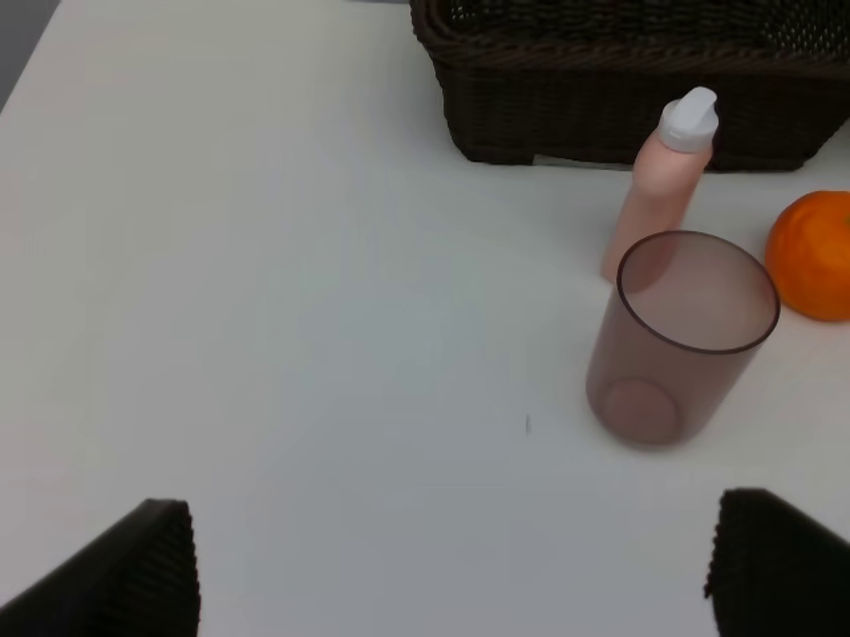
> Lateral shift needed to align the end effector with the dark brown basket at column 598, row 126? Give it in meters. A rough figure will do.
Right by 0.10 m
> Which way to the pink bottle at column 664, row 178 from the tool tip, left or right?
Right
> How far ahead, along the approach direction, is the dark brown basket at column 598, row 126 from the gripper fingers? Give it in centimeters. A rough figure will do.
40 cm
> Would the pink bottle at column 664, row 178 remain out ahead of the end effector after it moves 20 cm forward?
Yes
